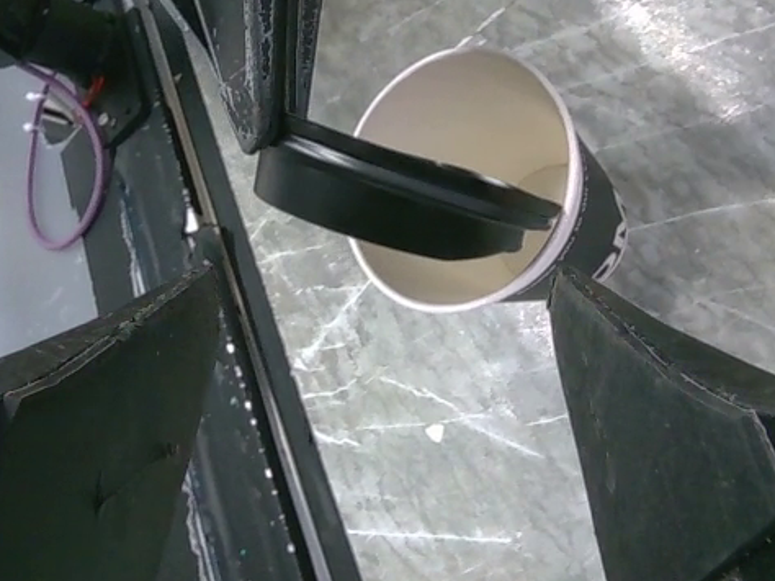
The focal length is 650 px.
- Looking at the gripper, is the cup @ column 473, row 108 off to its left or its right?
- right
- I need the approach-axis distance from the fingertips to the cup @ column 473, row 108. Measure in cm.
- 10.0cm
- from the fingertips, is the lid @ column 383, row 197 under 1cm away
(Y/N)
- N
